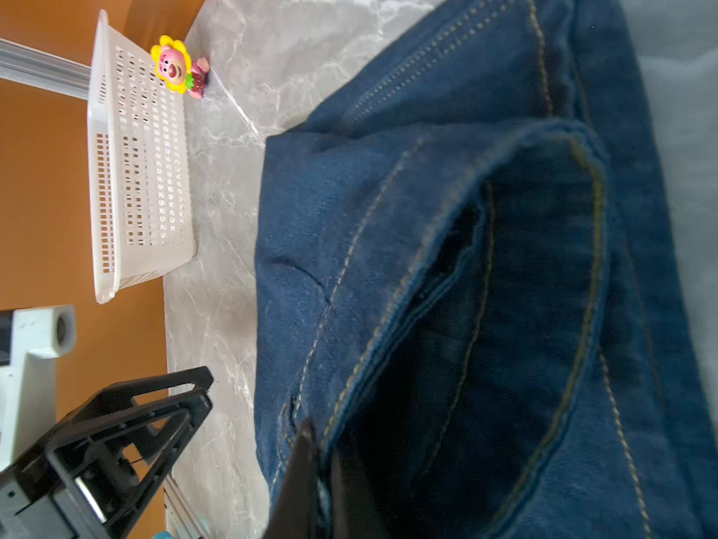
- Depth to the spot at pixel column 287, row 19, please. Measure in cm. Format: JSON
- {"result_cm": 25.5}
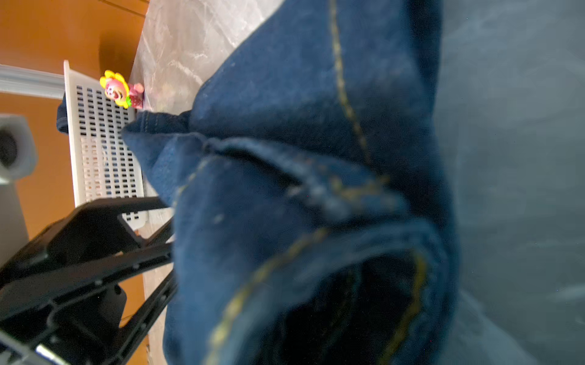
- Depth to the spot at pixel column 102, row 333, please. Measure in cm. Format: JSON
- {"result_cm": 10.7}
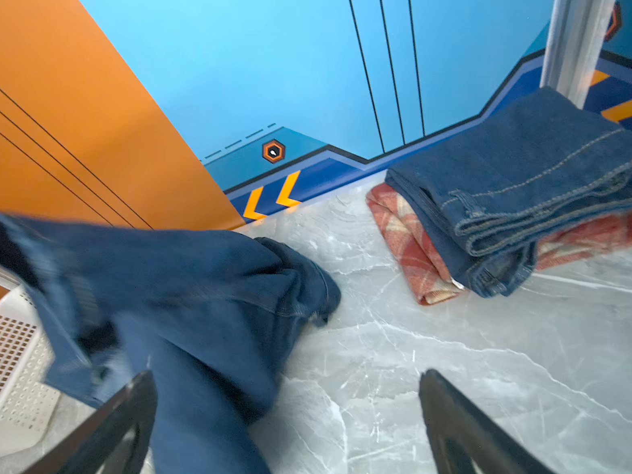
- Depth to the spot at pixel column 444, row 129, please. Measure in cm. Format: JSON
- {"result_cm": 51.1}
